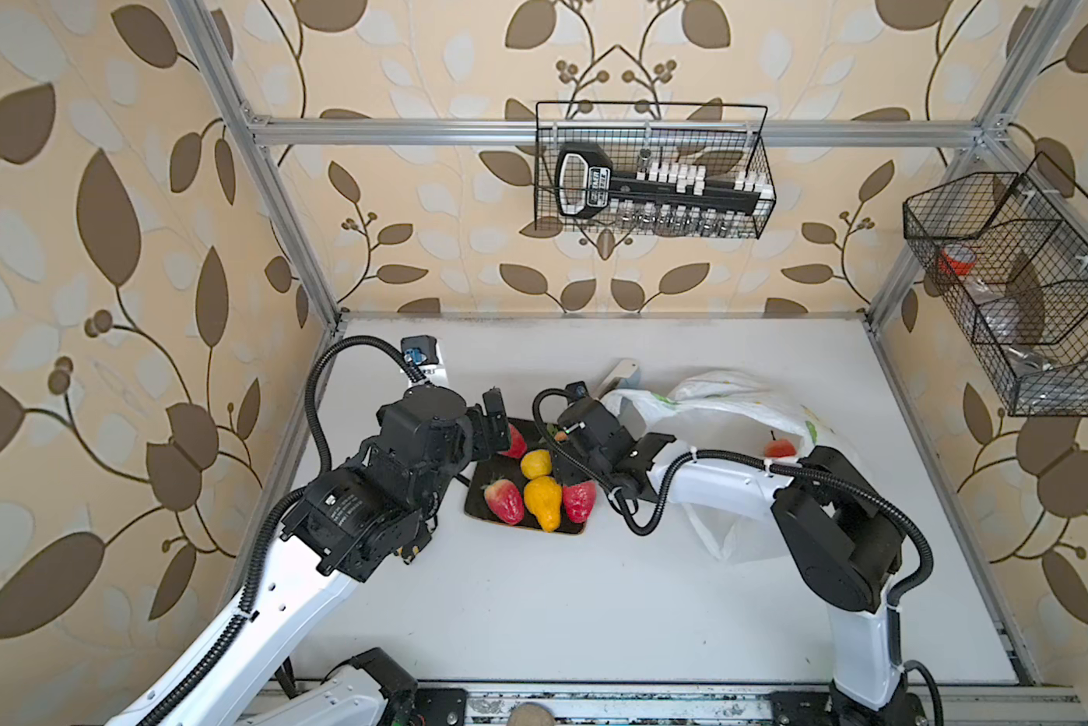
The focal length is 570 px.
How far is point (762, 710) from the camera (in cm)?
77.0
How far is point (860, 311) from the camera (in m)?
1.251
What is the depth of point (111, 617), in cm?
71.9
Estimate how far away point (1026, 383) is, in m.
0.646
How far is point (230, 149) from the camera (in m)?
0.937
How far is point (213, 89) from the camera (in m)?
0.874
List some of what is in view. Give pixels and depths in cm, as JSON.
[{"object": "side wire basket", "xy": [1066, 317], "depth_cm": 74.1}, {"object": "rear wire basket", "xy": [588, 179], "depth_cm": 85.0}, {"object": "red item in basket", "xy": [956, 259], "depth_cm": 89.9}, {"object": "black socket tool set", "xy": [681, 196], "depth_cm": 83.6}]
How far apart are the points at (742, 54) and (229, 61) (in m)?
0.778
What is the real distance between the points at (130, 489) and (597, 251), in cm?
83.9
